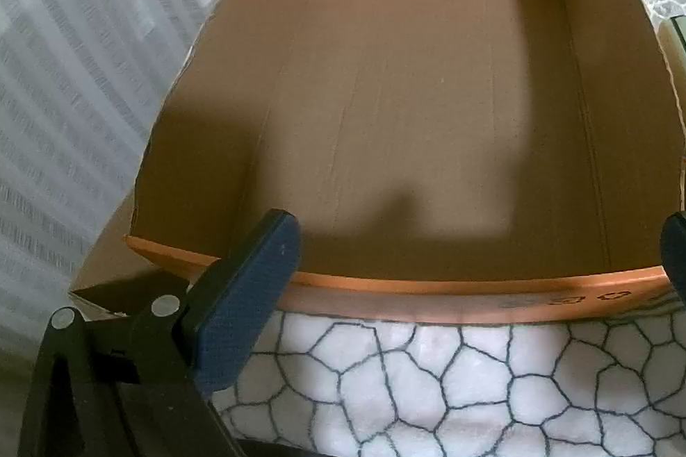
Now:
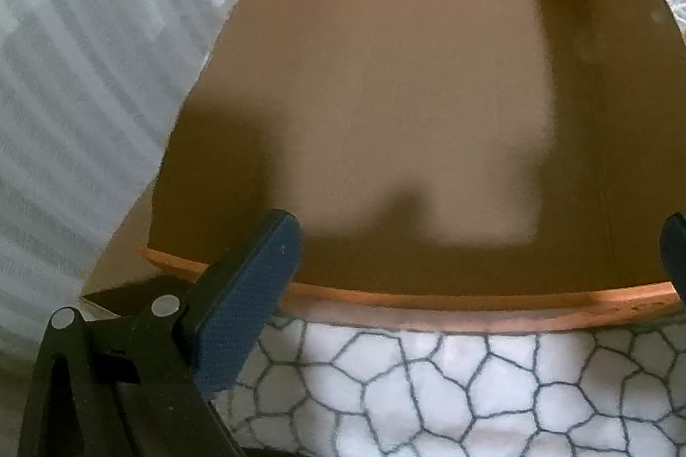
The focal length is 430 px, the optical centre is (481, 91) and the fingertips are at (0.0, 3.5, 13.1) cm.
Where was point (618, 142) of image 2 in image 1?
[594, 136]
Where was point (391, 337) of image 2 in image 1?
[367, 328]
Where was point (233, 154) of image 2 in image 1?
[218, 150]
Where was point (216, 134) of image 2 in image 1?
[200, 130]
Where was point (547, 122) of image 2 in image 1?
[524, 117]
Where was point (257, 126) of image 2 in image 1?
[242, 122]
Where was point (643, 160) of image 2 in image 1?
[616, 153]
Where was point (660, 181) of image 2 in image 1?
[636, 174]
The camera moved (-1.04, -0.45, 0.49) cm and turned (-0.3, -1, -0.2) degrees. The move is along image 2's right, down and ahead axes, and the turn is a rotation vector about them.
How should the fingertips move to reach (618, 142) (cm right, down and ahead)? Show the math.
Match in image 1: (594, 136)
Lens distortion: too large to triangulate
Depth by eye ≈ 26.0 cm
Right of the camera ≈ 8.6 cm
Down from the camera ≈ 3.2 cm
Offset = (right, down, depth) - fingertips = (8.6, 3.2, 26.0) - (0.0, 3.5, 13.1) = (8.6, -0.3, 12.9) cm
Is that point where the fingertips would close? no
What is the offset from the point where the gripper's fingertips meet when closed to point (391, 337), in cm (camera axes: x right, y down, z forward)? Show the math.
Match in image 1: (367, 328)
Lens distortion: too large to triangulate
Depth by eye ≈ 19.8 cm
Right of the camera ≈ -4.8 cm
Down from the camera ≈ 13.1 cm
Offset = (right, down, depth) - fingertips = (-4.8, 13.1, 19.8) - (0.0, 3.5, 13.1) = (-4.8, 9.6, 6.7) cm
Is that point where the fingertips would close? no
